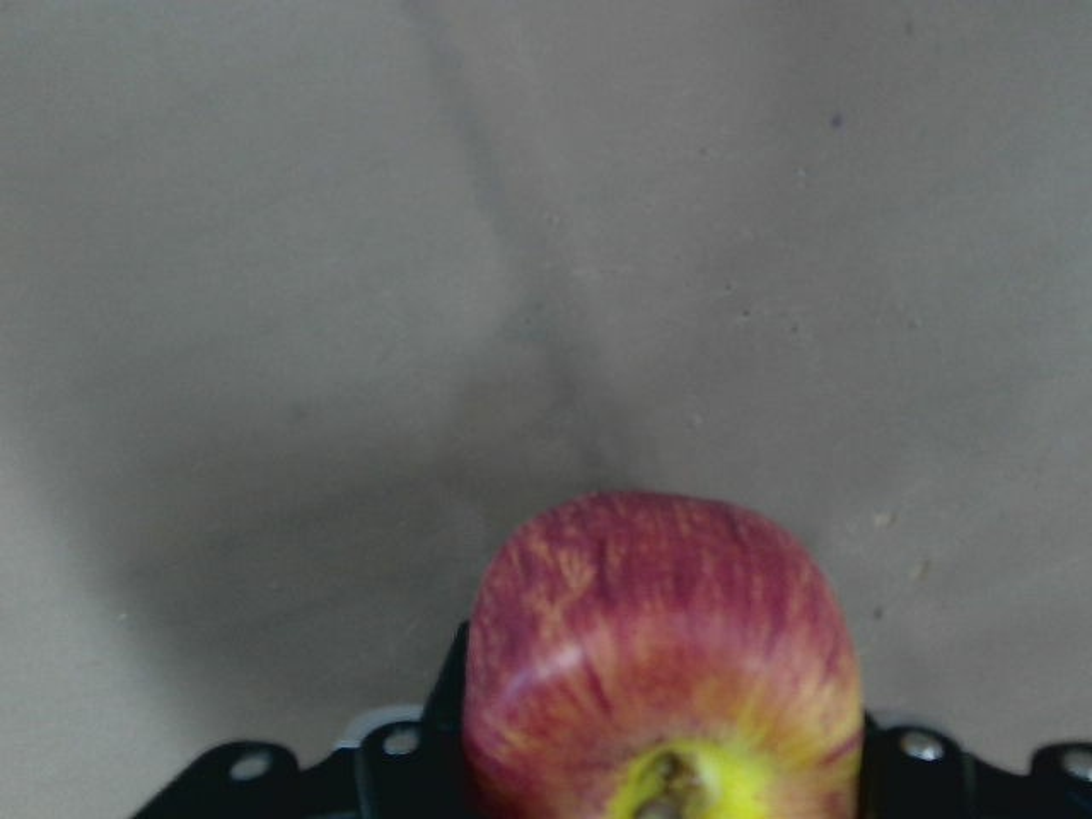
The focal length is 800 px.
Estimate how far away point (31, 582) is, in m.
0.17
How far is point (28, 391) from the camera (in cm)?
15.3
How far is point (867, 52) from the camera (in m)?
0.14
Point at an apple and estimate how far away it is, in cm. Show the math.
Location: (661, 661)
Opposite edges: (468, 655), (853, 655)
Apparent size = 853 - 468 = 385 px
Real size ≈ 5.4 cm
Distance from the camera = focal length * real size / apparent size = 800 * 5.4 / 385 = 11.2 cm
